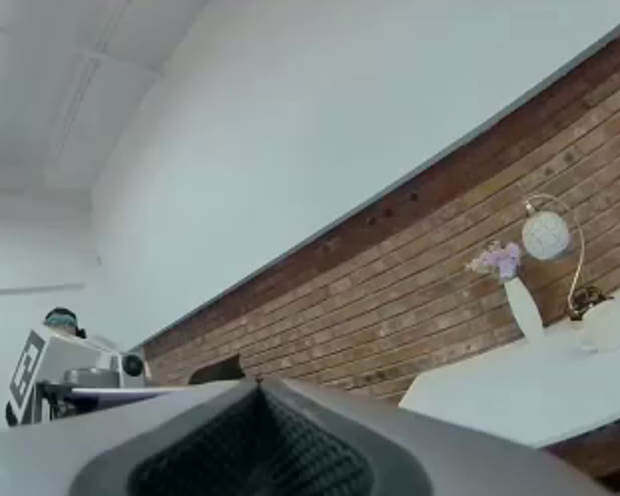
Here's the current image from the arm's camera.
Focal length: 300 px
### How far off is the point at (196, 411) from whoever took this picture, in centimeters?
approximately 7.7 centimeters

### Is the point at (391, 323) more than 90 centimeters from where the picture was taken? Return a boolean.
true

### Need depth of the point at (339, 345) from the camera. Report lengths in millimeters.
approximately 1351 millimeters

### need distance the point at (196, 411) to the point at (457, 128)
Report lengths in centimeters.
approximately 108.9 centimeters

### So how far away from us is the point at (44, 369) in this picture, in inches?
approximately 5.7 inches

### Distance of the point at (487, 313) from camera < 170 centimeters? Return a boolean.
true

